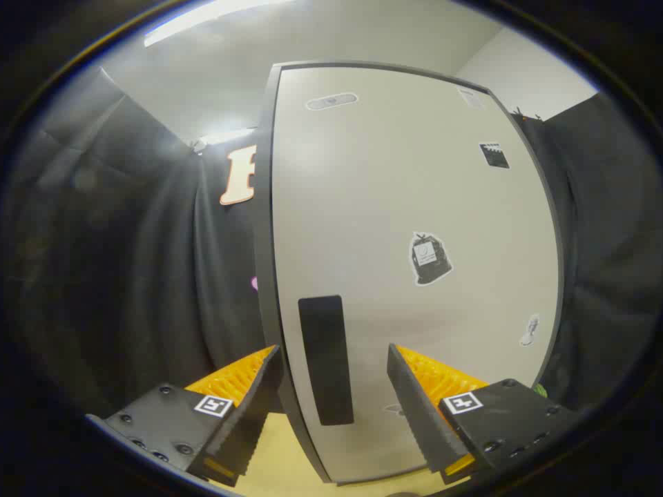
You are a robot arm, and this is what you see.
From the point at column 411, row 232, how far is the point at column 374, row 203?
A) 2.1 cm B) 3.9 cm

B

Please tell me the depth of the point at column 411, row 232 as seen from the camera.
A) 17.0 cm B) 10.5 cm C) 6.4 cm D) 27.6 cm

A

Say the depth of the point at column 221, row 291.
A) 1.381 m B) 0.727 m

B

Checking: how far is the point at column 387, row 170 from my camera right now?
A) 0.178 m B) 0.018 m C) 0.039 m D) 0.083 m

A

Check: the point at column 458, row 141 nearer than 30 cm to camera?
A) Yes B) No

A

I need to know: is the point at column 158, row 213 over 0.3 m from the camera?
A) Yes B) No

A

